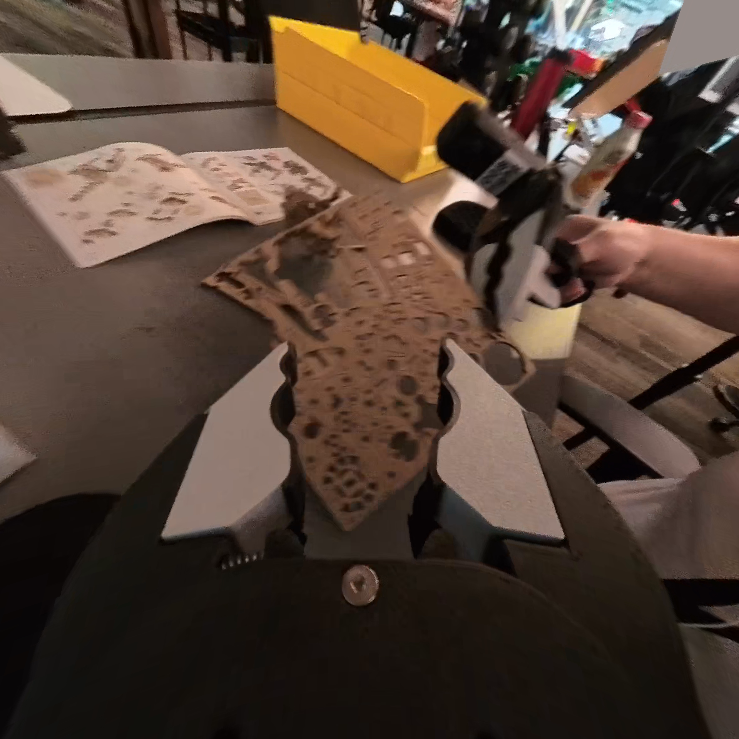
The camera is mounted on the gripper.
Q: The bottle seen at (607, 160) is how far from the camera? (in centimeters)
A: Estimated at 67.0cm.
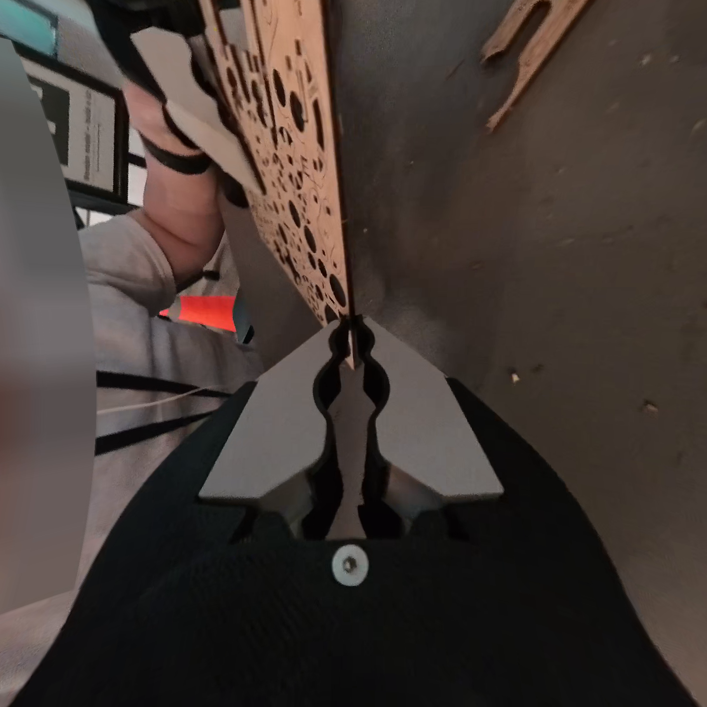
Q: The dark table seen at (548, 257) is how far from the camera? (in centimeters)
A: Estimated at 10.9cm.
